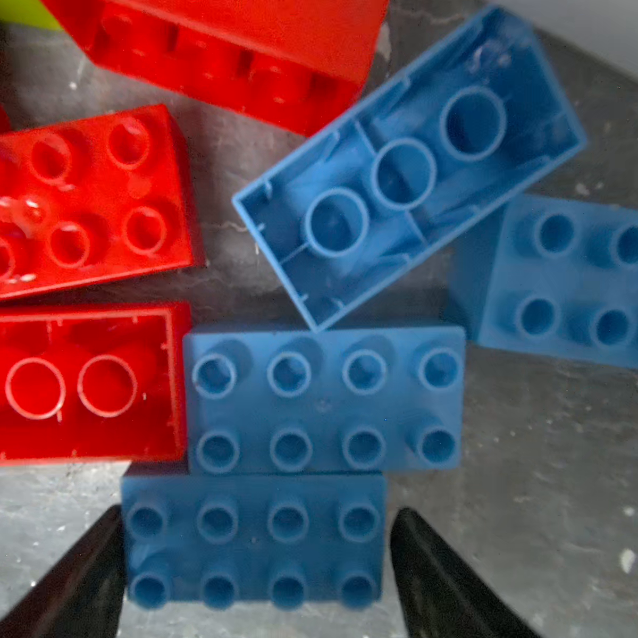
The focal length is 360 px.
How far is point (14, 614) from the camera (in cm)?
6.3
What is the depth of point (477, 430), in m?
0.10
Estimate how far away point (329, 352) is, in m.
0.08
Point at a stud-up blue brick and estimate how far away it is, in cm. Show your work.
Position in the image: (297, 400)
Endpoints: (323, 332), (326, 472)
Size in pixels = sqrt((326 - 323)**2 + (472 - 332)**2) = 140 px
Physical size ~ 3.1 cm
Distance = focal length * physical size / size in pixels = 360 * 3.1 / 140 = 8.0 cm
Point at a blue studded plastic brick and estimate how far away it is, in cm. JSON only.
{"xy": [468, 127], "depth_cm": 7.5}
